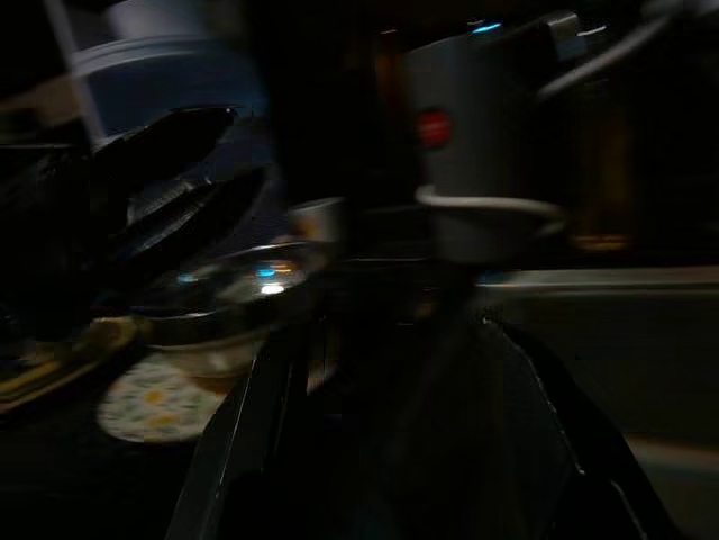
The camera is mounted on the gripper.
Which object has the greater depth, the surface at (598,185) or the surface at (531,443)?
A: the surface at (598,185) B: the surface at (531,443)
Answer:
A
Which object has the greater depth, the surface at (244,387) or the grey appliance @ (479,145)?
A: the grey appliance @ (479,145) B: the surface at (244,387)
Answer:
A
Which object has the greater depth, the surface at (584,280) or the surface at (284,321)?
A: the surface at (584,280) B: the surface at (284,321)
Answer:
A
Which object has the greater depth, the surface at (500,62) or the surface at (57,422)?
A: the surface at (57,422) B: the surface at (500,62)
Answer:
B
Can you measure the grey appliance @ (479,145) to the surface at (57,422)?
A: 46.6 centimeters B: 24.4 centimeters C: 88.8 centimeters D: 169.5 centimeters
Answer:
A
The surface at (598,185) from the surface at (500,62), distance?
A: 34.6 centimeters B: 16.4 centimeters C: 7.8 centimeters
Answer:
B
